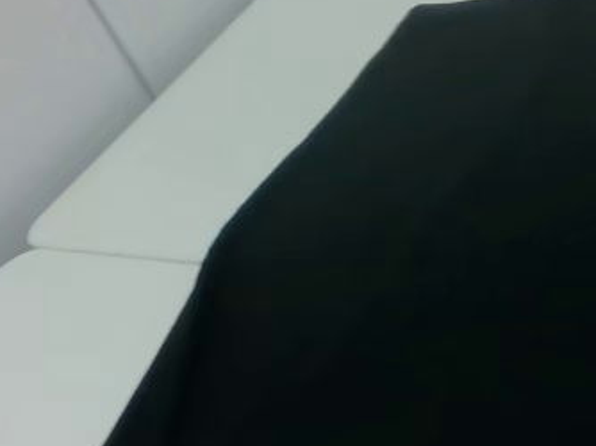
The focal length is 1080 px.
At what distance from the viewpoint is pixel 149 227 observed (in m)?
0.684

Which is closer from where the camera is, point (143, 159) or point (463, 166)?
point (463, 166)

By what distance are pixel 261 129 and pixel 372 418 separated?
32.1 centimetres

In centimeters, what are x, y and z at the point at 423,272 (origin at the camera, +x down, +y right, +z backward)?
(2.3, 5.8, -50.0)

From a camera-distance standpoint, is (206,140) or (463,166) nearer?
(463,166)

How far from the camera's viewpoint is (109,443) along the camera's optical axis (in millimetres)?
512

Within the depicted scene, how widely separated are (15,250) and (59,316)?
18.2 centimetres

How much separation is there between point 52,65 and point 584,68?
41.9 cm

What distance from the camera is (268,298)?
543mm

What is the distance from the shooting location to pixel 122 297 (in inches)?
24.75

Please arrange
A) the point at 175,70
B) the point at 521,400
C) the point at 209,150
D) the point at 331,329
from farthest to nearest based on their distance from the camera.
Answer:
the point at 175,70 → the point at 209,150 → the point at 331,329 → the point at 521,400

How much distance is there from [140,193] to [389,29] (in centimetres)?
20.3

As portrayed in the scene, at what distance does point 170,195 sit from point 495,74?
22.6 centimetres

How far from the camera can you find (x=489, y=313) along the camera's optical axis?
1.490 feet

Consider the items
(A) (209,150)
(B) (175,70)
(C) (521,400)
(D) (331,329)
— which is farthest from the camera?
(B) (175,70)

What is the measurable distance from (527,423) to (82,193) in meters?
0.463

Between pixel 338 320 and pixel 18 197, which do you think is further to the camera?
pixel 18 197

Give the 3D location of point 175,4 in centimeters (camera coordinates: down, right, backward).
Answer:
(-17.9, -10.0, -89.4)

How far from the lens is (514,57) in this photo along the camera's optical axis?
619 mm

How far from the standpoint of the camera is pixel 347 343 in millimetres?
483

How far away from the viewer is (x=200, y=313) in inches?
22.19

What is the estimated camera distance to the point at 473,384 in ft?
1.393

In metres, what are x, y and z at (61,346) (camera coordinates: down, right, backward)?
(0.071, -0.136, -0.617)
